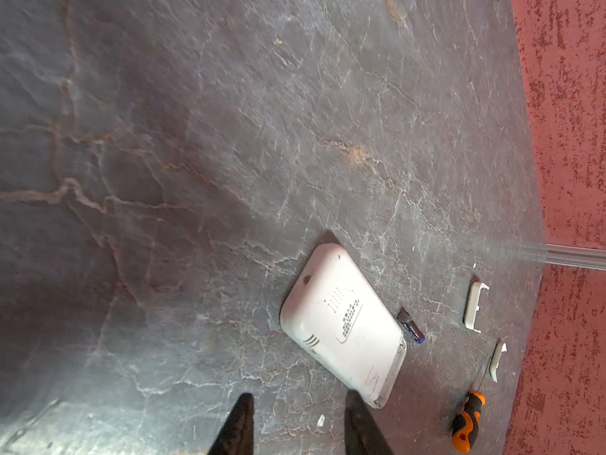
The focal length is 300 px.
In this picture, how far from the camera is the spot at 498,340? Its depth is about 50 cm.
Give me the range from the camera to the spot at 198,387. Approximately 13 cm.
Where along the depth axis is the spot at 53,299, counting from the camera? Approximately 10 cm.
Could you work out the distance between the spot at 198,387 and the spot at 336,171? About 13 cm.
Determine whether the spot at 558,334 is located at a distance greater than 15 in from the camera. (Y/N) Y
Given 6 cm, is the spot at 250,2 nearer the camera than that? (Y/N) N
